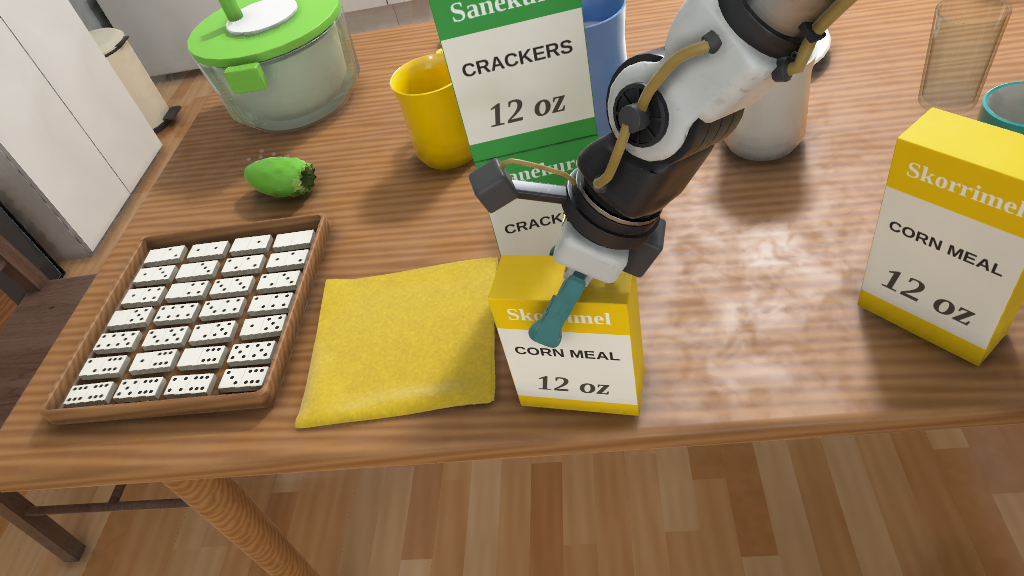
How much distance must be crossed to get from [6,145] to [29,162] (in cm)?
8.2

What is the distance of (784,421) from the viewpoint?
1.953 feet

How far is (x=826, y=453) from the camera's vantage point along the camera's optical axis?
4.447 feet

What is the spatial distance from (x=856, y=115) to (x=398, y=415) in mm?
654

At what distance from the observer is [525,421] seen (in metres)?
0.643

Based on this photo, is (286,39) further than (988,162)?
Yes

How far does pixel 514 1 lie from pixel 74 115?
7.429 feet

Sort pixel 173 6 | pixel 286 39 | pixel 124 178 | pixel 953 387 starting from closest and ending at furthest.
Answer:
pixel 953 387
pixel 286 39
pixel 124 178
pixel 173 6

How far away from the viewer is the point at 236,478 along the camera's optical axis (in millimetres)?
1577

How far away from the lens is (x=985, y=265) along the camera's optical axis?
0.533m

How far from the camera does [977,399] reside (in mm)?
575

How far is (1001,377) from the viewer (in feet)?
1.917

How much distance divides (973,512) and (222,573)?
1424 millimetres

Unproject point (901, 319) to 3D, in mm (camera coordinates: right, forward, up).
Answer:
(350, 630, -28)

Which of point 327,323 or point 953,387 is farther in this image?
point 327,323

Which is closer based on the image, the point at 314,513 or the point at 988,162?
the point at 988,162

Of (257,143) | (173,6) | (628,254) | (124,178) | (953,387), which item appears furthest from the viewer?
(173,6)

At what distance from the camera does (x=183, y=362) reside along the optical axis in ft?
2.493

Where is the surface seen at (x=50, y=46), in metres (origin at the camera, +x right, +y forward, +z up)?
(-1.440, 2.185, 0.754)

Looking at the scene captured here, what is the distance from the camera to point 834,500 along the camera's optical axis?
129.0 cm

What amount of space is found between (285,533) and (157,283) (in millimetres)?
779

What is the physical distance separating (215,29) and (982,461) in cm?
150.9

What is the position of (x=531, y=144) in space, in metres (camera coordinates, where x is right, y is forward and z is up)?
(0.017, 0.604, 0.124)
